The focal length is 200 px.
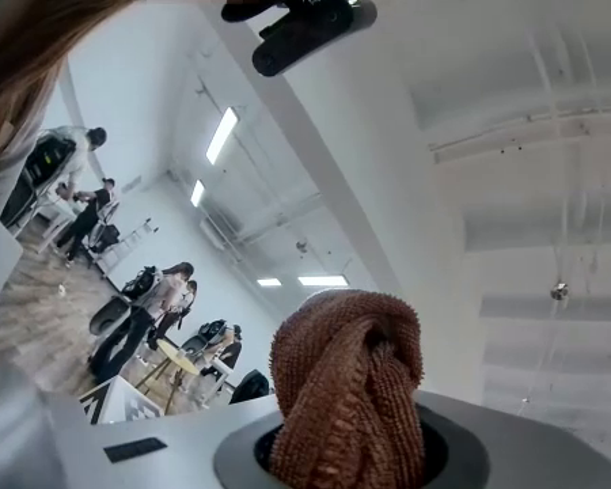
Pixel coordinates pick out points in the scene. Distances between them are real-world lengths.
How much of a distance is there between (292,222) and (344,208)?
3.191 m

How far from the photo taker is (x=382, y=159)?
1.336 m

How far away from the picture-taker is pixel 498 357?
8.598ft

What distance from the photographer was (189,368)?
205.4 cm

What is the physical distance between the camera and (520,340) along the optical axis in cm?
212.0

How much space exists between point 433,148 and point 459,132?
311 mm

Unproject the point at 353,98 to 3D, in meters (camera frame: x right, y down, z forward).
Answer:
(0.274, -0.998, 1.258)

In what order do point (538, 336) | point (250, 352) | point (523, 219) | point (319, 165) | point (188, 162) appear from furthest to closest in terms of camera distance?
point (250, 352)
point (188, 162)
point (538, 336)
point (523, 219)
point (319, 165)

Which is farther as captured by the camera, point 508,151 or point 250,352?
point 250,352

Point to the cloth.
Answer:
(348, 394)

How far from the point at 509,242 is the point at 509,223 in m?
0.252

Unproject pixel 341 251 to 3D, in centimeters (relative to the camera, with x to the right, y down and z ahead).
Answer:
(71.3, 14.2, 408.6)

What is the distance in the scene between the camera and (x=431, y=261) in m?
1.612

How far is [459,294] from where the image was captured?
2.054 meters

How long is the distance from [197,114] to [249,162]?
59.55 inches

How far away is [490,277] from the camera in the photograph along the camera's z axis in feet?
7.098

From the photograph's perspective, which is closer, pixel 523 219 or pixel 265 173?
pixel 523 219

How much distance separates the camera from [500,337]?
8.018 ft
